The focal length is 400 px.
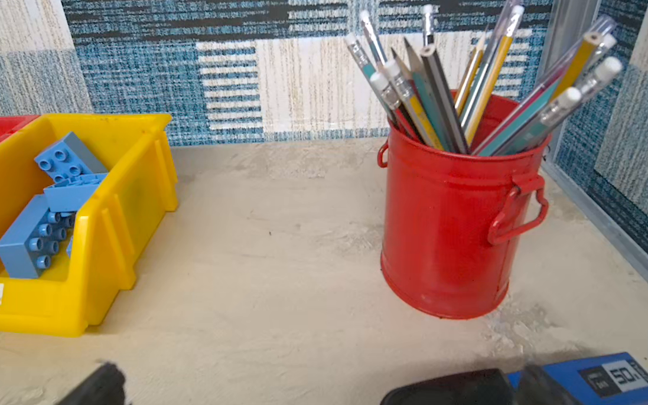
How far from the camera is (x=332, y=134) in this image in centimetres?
51.8

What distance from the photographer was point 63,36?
444 mm

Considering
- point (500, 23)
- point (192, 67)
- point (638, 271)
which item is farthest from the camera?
point (192, 67)

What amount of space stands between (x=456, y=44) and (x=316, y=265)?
12.24 inches

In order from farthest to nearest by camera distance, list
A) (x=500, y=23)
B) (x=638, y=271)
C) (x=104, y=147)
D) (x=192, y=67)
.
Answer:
(x=192, y=67), (x=104, y=147), (x=638, y=271), (x=500, y=23)

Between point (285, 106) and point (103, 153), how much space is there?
21.7 cm

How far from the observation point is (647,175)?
0.370 m

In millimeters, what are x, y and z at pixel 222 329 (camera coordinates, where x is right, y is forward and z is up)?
(-67, 270, -77)

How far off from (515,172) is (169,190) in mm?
277

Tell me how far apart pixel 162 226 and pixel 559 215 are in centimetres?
34.8

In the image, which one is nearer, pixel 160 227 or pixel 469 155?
pixel 469 155

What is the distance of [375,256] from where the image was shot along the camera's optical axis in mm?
320

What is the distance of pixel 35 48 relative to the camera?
0.450m

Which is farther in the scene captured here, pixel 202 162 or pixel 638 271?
pixel 202 162

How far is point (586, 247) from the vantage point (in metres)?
0.321

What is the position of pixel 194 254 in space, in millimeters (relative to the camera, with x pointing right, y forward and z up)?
(-105, 326, -38)

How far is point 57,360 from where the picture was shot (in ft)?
0.833

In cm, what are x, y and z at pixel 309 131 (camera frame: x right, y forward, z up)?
(-2.0, 51.6, 8.8)

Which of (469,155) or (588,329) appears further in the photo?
(588,329)

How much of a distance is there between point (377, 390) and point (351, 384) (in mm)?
15

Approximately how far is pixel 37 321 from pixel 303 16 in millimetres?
364

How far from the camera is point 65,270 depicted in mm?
309

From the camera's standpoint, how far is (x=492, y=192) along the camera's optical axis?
0.217 metres
